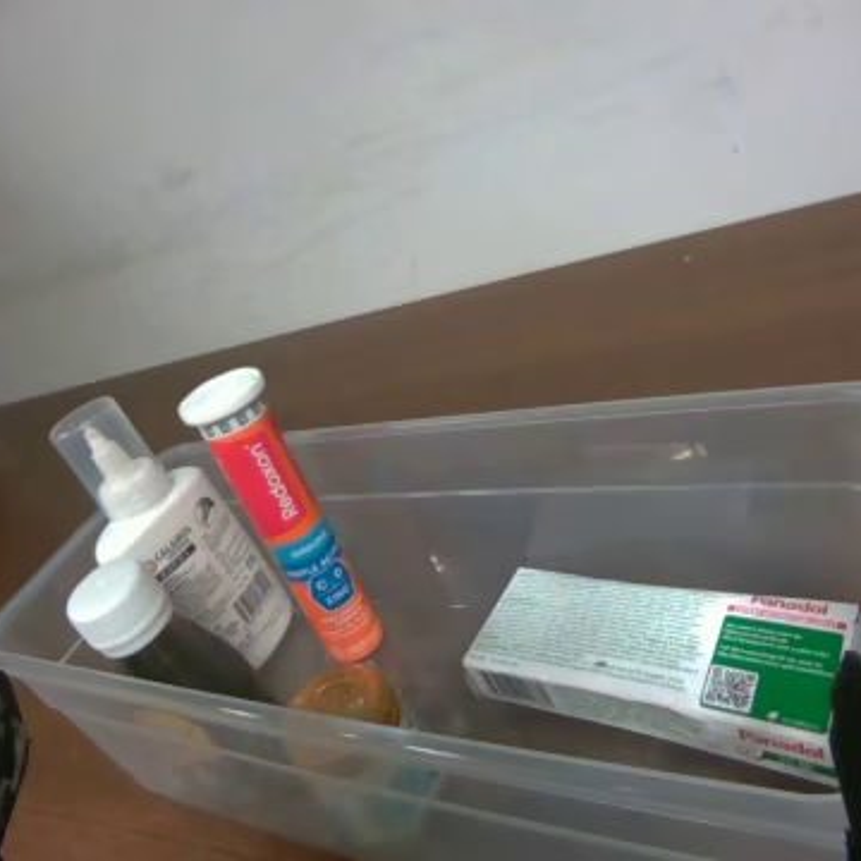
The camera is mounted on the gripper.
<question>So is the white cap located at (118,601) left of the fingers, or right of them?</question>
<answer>From what I can see, left.</answer>
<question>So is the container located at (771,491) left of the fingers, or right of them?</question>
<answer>From what I can see, right.</answer>
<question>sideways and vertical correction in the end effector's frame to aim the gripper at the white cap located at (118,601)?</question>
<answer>Move the gripper 93 millimetres left and 89 millimetres down.</answer>
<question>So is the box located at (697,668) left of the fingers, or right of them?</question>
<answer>From what I can see, right.</answer>
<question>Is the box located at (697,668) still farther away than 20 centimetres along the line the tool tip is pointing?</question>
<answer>no</answer>
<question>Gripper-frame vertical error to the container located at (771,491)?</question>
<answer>It's 52 millimetres down.</answer>
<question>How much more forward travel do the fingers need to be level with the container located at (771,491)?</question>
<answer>That'd be 149 millimetres.</answer>
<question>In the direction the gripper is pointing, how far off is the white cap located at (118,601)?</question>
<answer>I'd say 138 millimetres.</answer>
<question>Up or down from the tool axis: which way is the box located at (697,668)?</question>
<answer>In the gripper's frame, the vertical direction toward the box located at (697,668) is down.</answer>
